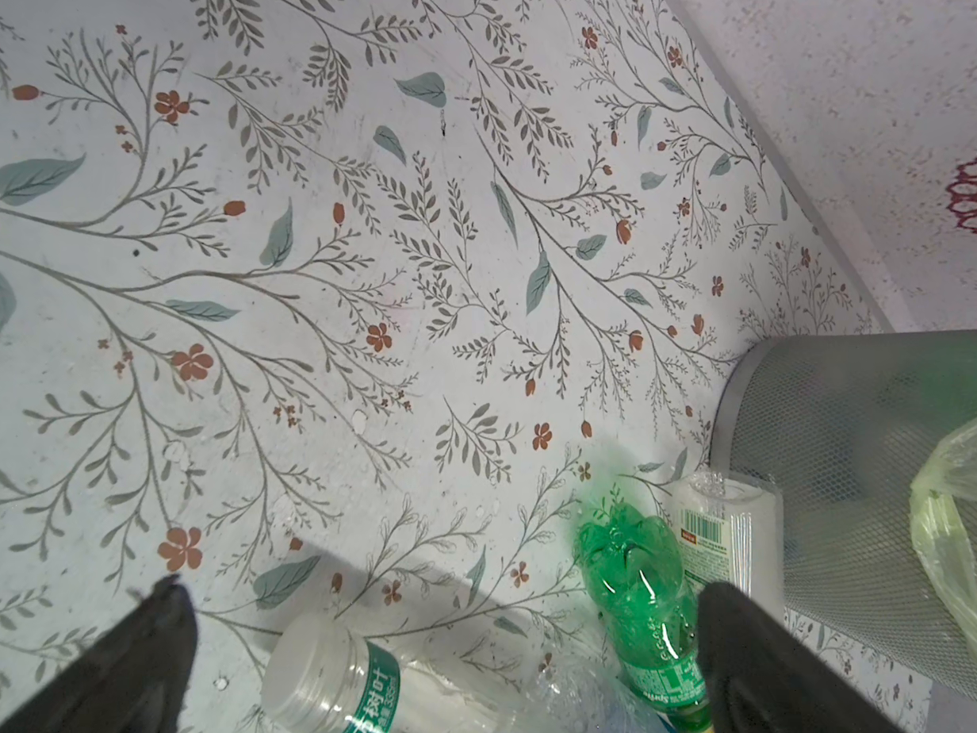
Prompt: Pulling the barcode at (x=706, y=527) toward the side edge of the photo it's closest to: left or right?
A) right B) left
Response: A

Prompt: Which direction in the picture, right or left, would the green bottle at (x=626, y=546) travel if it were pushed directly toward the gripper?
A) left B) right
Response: A

